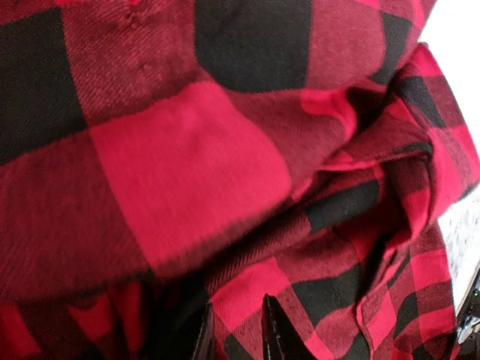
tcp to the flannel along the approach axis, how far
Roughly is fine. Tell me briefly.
Around 9 mm to go.

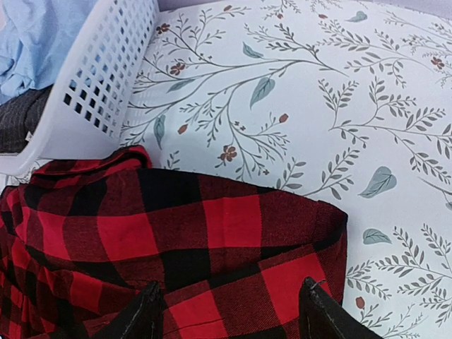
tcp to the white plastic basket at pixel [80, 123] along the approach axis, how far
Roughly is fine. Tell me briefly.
Around 86 mm to go.

